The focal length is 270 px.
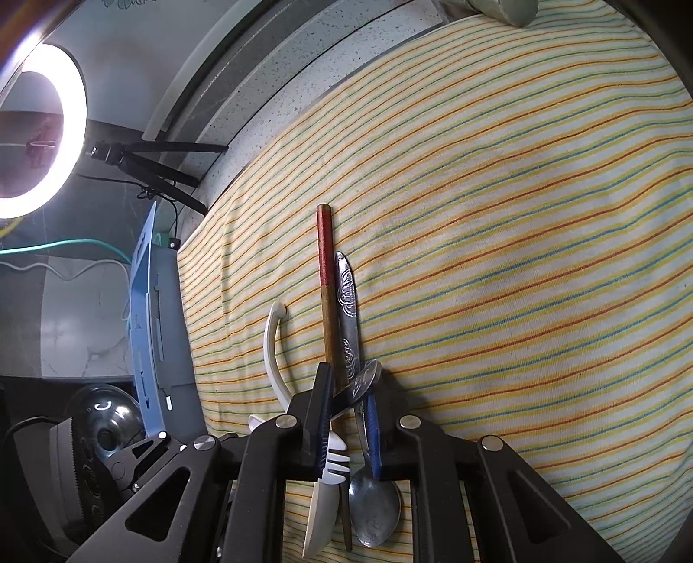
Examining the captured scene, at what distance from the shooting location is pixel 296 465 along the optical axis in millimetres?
65

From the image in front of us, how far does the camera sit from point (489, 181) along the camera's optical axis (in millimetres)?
92

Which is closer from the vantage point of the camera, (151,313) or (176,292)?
(151,313)

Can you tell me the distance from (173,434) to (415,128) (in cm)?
33.4

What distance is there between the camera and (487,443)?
0.07 metres

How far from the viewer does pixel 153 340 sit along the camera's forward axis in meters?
0.23

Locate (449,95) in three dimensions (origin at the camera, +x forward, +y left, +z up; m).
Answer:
(0.101, -0.053, 0.106)

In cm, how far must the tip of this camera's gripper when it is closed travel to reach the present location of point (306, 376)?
3.5

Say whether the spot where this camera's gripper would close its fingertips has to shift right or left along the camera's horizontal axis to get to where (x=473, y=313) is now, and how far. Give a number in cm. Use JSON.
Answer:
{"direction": "right", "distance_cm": 4.8}

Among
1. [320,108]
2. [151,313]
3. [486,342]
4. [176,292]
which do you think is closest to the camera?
[486,342]

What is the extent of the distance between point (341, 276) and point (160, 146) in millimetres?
344

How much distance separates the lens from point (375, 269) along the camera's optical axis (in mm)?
125

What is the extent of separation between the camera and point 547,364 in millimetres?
76

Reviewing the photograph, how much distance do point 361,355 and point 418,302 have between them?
0.128 feet

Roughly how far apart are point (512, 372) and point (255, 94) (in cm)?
39.4

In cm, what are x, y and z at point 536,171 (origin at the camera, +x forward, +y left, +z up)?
(7.9, -7.6, 5.2)

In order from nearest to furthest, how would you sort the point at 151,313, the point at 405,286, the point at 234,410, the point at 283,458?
1. the point at 283,458
2. the point at 405,286
3. the point at 234,410
4. the point at 151,313

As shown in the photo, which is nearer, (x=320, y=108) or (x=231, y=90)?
(x=320, y=108)

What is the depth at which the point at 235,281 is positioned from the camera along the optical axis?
202 millimetres

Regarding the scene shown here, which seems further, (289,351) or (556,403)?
(289,351)

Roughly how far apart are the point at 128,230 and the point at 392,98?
58.9 centimetres

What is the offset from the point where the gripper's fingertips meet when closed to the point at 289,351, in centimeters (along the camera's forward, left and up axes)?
(3.1, 3.7, 0.5)

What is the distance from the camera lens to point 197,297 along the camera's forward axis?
24.9 centimetres

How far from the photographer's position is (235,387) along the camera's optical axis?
198 millimetres

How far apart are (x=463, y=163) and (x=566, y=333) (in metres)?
0.08

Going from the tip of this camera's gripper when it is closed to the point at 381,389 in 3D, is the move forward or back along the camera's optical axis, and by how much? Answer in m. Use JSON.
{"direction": "back", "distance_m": 0.031}

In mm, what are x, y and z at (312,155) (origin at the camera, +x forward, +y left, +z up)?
(158, 23, 96)
